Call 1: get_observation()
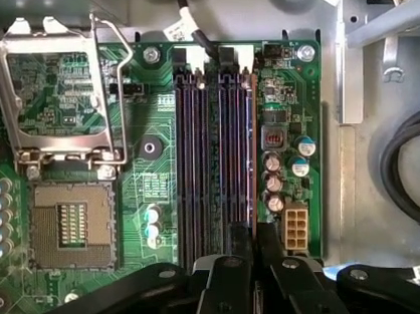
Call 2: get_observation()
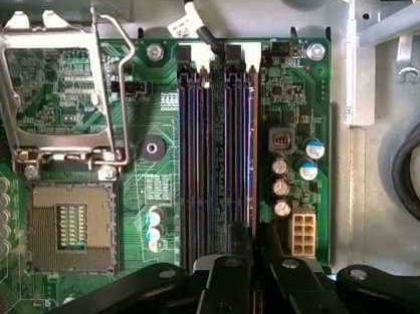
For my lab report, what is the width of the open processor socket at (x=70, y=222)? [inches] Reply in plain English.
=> The real-world width of the open processor socket at (x=70, y=222) is close to 1.6 inches.
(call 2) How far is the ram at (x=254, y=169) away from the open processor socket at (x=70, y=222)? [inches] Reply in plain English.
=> As the crow flies, the ram at (x=254, y=169) to the open processor socket at (x=70, y=222) is 3.5 inches.
